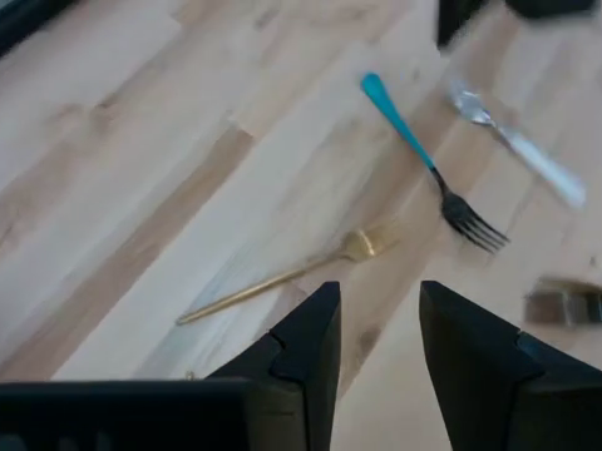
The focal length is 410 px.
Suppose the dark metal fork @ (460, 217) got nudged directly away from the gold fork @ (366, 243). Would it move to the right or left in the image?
Right.
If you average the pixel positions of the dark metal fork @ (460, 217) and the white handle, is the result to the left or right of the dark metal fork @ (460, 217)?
Right.
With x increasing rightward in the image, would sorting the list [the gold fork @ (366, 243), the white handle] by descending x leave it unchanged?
No.
